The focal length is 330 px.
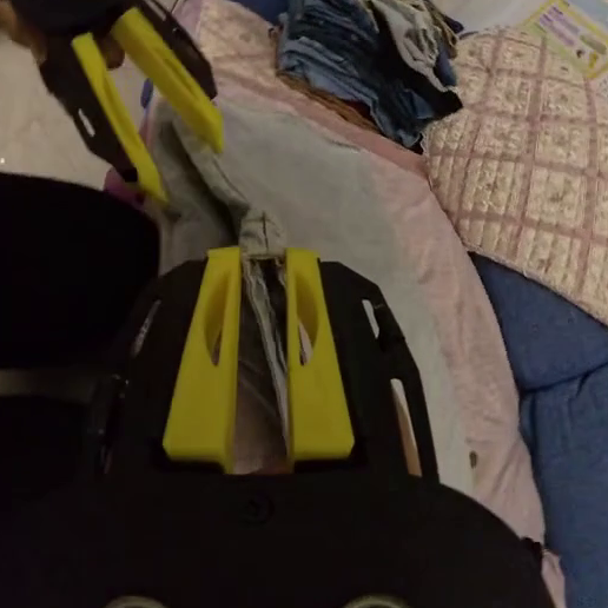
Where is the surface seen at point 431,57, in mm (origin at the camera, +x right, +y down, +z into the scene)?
(591, -1065, 1162)

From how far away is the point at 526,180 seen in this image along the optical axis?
46.03 inches

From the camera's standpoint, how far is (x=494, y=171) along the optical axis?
125.6 centimetres

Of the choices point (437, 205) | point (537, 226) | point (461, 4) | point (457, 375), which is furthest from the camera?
point (461, 4)

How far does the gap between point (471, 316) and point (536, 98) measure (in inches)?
45.84

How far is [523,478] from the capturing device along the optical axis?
93.8 centimetres

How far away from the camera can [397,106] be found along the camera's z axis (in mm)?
1303

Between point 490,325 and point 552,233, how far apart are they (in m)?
0.437

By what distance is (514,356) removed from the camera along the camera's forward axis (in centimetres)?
119.0

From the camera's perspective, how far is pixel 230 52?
971 mm

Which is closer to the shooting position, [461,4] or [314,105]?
[314,105]

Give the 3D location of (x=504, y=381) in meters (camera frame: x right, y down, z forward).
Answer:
(0.733, 0.297, 1.097)

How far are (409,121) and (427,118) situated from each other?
0.102 meters

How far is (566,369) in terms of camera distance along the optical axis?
106.4 cm

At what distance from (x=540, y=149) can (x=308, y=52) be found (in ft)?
3.571

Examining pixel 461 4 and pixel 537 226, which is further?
pixel 461 4

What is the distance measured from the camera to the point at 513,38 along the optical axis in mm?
1330

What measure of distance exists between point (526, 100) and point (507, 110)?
12.3cm

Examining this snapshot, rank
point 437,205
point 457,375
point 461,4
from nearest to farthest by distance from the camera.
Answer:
point 457,375, point 437,205, point 461,4

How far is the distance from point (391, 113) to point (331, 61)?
37.6cm

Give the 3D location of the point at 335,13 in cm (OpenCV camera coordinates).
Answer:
(14.4, -112.8, 99.6)

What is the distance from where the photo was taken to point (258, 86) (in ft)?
3.069

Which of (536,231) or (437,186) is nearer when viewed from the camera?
(536,231)
